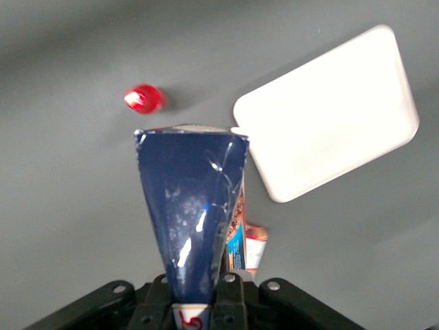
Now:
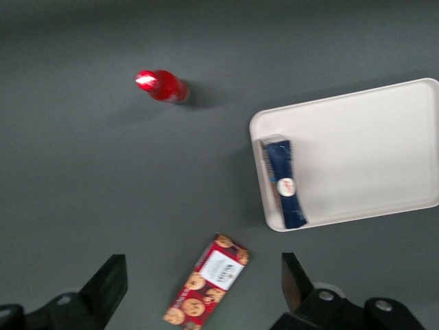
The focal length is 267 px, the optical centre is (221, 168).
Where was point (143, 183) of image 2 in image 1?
out of view
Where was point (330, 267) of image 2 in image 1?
hidden
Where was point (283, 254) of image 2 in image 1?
on the gripper
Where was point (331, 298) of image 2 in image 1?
on the gripper
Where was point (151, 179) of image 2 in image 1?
out of view
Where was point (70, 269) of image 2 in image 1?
out of view
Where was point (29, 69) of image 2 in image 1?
out of view
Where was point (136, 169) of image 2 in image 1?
out of view
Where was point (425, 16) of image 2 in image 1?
out of view
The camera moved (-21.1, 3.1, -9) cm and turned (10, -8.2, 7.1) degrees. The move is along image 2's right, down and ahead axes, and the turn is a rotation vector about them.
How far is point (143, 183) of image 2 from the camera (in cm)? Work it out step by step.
Same point in image 1: out of view, so can't triangulate
Depth ~ 56.6 cm
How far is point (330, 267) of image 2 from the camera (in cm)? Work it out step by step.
Same point in image 1: hidden, so can't triangulate
Depth ~ 58.2 cm
